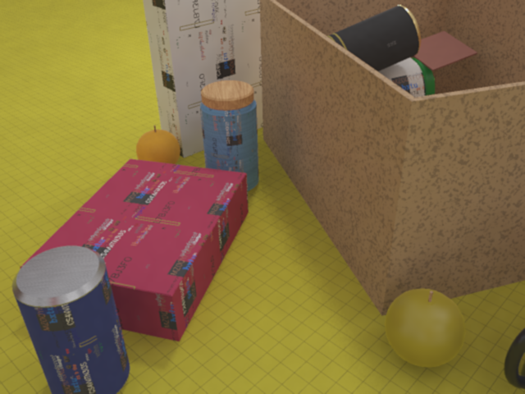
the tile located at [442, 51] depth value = 725 mm.
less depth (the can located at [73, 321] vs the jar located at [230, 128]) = The can.
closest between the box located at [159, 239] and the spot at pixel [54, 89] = The box located at [159, 239].
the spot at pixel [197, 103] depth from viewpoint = 755 mm.
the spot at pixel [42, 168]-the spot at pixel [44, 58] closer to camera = The spot at pixel [42, 168].
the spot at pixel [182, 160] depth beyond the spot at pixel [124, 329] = 280 mm.
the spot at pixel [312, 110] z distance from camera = 588 mm.
